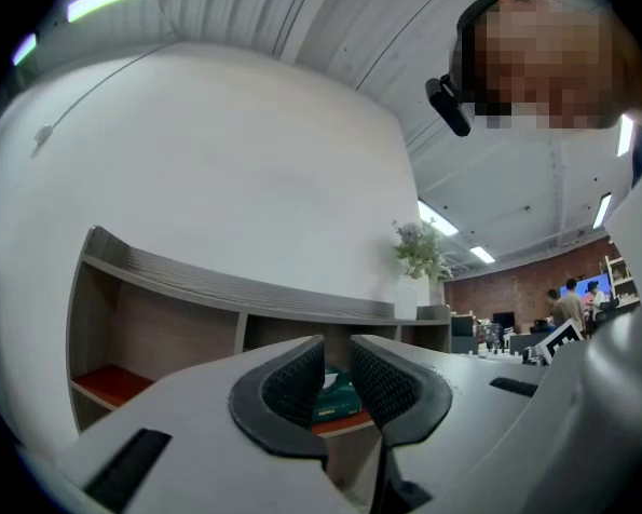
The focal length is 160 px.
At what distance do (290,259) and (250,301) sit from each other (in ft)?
0.444

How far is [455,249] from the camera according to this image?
9.602 ft

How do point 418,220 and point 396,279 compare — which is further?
point 418,220

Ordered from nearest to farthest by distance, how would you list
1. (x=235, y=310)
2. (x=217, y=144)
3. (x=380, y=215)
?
(x=235, y=310), (x=217, y=144), (x=380, y=215)

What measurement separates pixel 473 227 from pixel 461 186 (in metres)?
1.175

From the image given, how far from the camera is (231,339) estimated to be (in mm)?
292

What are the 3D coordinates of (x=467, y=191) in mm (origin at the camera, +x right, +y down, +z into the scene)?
(1983, -896, 1644)

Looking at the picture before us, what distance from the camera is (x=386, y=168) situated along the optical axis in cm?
70.6

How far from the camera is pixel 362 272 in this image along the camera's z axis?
0.476 m

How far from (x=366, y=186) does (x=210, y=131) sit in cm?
58.7

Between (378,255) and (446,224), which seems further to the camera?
(446,224)

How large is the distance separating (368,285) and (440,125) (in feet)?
5.679

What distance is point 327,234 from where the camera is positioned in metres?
0.461

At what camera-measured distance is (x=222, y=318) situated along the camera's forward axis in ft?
0.978

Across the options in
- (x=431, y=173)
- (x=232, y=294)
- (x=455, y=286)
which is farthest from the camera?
(x=455, y=286)

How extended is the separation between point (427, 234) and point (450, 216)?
2.543 metres

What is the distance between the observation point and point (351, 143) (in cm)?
64.7

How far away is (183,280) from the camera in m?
0.284

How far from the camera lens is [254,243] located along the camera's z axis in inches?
14.70

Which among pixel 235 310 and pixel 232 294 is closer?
pixel 235 310

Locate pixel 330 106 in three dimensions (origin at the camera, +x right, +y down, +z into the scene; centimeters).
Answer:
(4.0, -82.0, 69.7)

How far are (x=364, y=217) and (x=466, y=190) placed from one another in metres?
2.243

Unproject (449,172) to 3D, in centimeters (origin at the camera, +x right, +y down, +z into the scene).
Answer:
(151.3, -101.6, 148.1)
